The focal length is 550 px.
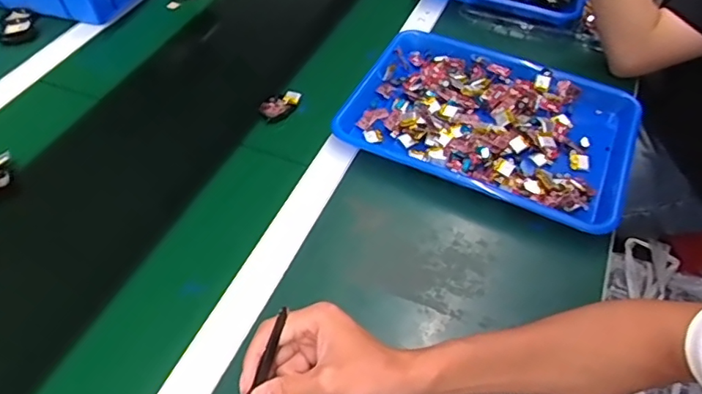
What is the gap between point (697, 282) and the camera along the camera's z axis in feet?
2.82

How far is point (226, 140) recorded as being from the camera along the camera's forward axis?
132.3 centimetres

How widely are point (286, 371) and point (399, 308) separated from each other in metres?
0.13

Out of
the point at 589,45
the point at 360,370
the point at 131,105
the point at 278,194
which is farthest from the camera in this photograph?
the point at 131,105

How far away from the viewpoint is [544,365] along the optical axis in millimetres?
446

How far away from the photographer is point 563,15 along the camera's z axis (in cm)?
79.9

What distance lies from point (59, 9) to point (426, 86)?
54.4cm

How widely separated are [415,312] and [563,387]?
14.2 centimetres

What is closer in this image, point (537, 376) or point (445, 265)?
point (537, 376)

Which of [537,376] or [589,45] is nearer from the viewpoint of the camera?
[537,376]

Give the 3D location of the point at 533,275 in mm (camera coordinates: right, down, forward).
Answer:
(184, 79, 557)

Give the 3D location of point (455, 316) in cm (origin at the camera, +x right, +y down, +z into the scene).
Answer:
(9.9, 11.3, 52.2)

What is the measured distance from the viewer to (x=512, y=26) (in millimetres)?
830

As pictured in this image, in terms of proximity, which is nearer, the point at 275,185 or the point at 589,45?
the point at 275,185

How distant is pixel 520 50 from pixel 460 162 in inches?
12.20

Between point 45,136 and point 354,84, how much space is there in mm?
724

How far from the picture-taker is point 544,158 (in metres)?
0.65

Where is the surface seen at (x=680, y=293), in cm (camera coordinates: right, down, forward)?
(51.3, 15.0, 86.0)

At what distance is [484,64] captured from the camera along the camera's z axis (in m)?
0.75

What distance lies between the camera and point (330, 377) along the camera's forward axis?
404 millimetres

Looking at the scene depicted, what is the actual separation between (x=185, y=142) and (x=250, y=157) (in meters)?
0.72

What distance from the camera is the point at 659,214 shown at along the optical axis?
2.963ft

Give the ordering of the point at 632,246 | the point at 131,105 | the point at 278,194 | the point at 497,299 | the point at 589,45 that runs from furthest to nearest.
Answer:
the point at 131,105, the point at 632,246, the point at 589,45, the point at 278,194, the point at 497,299
